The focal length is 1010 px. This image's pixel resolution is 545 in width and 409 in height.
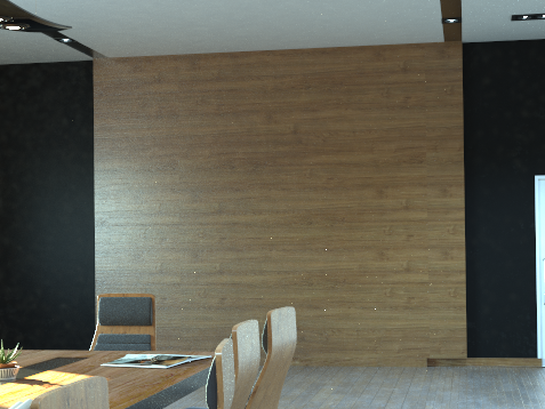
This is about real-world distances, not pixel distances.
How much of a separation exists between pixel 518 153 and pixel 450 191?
0.87 m

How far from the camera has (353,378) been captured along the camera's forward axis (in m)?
10.6

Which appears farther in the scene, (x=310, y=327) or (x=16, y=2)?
(x=310, y=327)

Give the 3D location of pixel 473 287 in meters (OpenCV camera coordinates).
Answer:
(2.30, 0.95, 11.54)

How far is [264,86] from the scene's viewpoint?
12.0 metres

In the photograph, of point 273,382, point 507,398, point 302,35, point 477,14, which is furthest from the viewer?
point 302,35

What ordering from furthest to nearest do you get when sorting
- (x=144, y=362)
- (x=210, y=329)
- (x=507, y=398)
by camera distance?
(x=210, y=329)
(x=507, y=398)
(x=144, y=362)

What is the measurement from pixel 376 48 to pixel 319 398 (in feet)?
14.5

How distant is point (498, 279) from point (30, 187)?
5.79m

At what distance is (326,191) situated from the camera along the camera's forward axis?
38.7ft

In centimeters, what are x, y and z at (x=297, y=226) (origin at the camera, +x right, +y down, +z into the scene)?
(29, 26, 1185)

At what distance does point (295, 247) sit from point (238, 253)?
2.26 feet

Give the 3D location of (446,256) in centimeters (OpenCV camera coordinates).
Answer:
(198, 59, 1151)

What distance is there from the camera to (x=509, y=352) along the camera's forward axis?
11445 millimetres

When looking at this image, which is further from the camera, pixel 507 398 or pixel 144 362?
pixel 507 398

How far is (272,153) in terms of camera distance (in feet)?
39.2

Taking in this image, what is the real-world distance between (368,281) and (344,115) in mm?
1943

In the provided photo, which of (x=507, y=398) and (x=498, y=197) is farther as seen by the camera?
(x=498, y=197)

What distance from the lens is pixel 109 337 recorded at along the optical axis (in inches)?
256

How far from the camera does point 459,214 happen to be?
11.5m

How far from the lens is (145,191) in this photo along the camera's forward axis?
12209mm

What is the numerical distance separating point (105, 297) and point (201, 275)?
549 cm

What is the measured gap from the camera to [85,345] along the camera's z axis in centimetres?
1239
